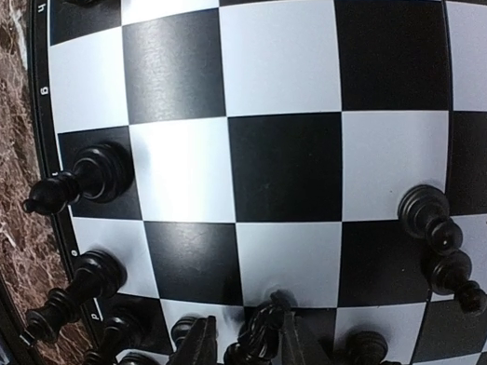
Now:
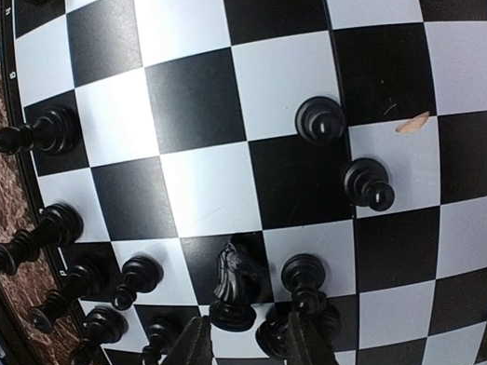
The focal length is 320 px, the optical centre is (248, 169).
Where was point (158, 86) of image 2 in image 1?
[243, 142]
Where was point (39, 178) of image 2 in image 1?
[74, 218]
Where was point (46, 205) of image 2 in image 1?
[81, 250]
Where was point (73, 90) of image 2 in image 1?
[126, 127]
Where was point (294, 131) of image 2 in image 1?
[395, 217]
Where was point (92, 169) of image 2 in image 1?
[146, 223]
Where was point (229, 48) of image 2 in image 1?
[339, 114]
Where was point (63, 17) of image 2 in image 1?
[118, 30]
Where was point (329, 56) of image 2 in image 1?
[444, 140]
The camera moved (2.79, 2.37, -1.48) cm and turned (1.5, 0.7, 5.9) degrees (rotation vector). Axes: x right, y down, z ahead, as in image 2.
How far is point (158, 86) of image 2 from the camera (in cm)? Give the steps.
Same point in image 1: (243, 142)
Lens distortion: small
Corrected for the turn = (243, 142) rotated by (-1.5, -0.7, -5.9) degrees = (237, 151)
Parallax in x = 237 - 158 = 79 px
Pixels from centre = 237 - 248 = -11 px
Depth = (focal length * move right - pixels from centre * move ahead) / parallax = (320 * 2.79 - (-11) * (-1.48)) / 79 = (892.8 - 16.28) / 79 = 876.52 / 79 = 11.1 cm
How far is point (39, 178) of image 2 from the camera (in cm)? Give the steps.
Same point in image 1: (74, 218)
Lens distortion: too large to triangulate
Estimated depth: about 12.0 cm
